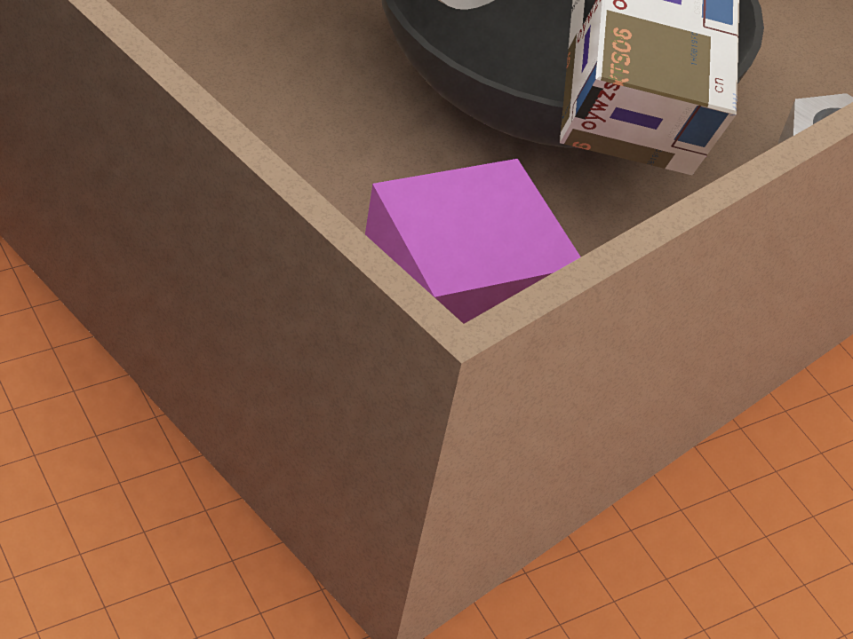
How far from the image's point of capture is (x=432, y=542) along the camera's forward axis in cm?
37.0

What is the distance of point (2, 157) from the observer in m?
0.461

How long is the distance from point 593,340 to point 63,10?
6.26 inches

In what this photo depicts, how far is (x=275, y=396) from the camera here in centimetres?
39.0

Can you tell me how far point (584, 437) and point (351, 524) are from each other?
6.5 cm

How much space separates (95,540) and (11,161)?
12.0cm

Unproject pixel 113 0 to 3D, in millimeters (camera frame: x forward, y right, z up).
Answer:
(579, -119, 122)

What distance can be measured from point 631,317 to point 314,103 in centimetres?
22.2

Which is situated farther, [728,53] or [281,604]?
[728,53]

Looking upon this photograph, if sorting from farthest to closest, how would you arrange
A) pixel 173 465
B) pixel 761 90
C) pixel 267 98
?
1. pixel 761 90
2. pixel 267 98
3. pixel 173 465

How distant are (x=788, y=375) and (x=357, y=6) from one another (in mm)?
228

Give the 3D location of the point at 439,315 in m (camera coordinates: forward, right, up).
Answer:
(0.326, 0.003, 0.001)

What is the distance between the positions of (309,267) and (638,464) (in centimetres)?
14.0

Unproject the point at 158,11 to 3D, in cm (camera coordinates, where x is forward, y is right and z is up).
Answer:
(57.8, -10.2, 11.7)

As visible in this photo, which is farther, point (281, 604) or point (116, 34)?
point (281, 604)

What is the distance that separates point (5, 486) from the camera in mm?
426

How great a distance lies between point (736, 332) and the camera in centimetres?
42.8

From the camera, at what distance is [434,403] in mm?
333

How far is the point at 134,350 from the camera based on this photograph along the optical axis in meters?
0.447

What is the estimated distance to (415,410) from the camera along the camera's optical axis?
1.116 ft

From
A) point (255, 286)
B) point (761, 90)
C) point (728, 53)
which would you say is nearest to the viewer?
point (255, 286)

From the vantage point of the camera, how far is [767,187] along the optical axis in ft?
1.228

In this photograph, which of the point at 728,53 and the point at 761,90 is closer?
the point at 728,53
